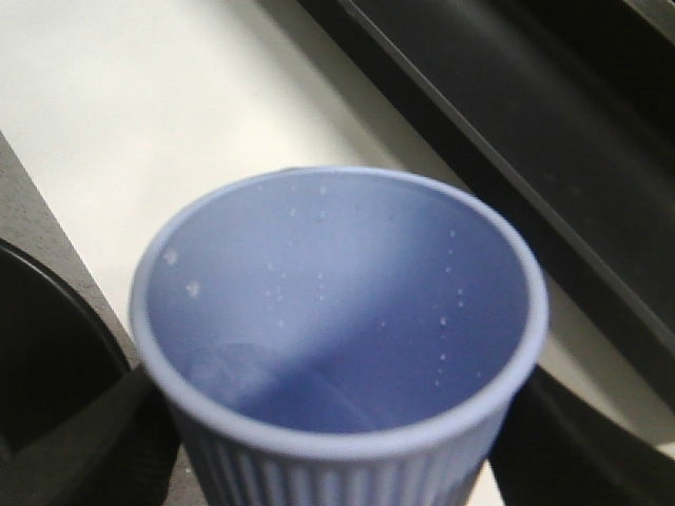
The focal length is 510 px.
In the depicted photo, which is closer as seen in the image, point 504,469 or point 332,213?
point 504,469

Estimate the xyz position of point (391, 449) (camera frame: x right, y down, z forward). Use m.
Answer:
(0.007, 0.029, 0.071)

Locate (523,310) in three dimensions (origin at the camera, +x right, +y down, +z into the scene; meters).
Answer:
(0.034, 0.013, 0.098)

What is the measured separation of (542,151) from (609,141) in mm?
42

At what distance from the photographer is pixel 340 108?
396mm

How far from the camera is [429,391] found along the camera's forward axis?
99mm

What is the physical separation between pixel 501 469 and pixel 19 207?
1.677 feet

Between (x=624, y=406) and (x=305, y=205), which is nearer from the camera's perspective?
(x=305, y=205)

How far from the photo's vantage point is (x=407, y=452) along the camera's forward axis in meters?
0.072

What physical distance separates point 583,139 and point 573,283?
92 millimetres

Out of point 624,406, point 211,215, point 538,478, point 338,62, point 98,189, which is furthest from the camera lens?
point 98,189

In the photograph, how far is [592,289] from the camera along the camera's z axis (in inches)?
11.64

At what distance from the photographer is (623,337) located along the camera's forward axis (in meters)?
0.293

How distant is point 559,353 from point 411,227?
0.877 ft

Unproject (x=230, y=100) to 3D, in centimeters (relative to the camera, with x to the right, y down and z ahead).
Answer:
(-9.2, -11.6, 42.7)

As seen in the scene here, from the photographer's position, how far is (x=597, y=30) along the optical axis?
313mm

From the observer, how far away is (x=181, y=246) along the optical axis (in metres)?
0.110

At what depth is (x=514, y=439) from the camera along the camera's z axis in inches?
2.93

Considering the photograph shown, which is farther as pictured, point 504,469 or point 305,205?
point 305,205

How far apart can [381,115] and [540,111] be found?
0.113 metres

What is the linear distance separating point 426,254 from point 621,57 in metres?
0.261

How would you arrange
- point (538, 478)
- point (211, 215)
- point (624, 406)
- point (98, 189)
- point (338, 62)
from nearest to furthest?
point (538, 478), point (211, 215), point (624, 406), point (338, 62), point (98, 189)

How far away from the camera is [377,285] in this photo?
0.137 m
